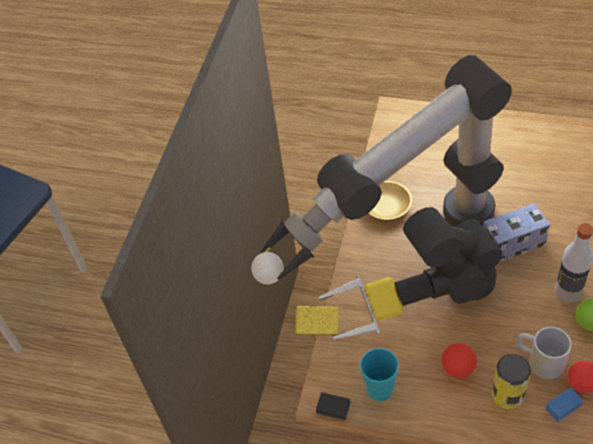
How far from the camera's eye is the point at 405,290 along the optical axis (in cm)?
186.7

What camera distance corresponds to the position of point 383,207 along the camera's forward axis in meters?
2.181

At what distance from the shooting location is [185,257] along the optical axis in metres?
2.009

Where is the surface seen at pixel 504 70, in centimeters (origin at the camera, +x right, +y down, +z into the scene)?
(87.7, -63.8, 375.4)

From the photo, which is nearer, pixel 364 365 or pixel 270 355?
pixel 364 365

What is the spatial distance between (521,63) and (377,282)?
220.0 cm

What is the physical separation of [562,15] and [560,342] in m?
2.458

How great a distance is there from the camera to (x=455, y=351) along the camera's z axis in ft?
6.071

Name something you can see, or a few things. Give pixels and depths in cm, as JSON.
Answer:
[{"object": "bowl", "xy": [392, 202], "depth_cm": 218.9}, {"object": "cup", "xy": [379, 370], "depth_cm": 187.7}]

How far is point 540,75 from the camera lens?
3718 millimetres

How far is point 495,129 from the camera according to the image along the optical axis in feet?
7.586

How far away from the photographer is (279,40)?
4.003 m

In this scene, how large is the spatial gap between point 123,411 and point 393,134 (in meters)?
1.584

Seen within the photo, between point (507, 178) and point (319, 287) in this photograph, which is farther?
point (319, 287)

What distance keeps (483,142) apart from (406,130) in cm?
21.3

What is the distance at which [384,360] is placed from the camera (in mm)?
1848

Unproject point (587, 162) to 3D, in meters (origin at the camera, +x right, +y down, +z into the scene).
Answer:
(0.725, -0.149, 2.216)

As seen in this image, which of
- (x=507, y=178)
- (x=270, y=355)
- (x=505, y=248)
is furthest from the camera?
(x=270, y=355)
